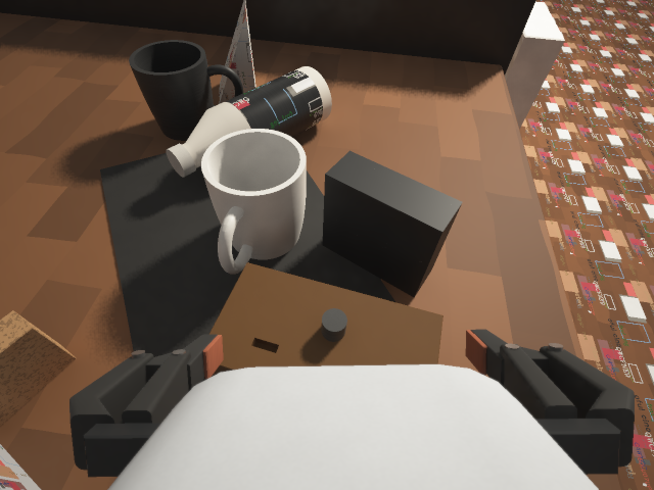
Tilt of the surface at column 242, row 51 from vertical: 1 degree
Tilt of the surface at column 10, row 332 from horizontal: 11 degrees
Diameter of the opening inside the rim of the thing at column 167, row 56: 7 centimeters
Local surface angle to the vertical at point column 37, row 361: 11 degrees
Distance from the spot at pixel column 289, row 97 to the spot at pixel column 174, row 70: 16 centimeters
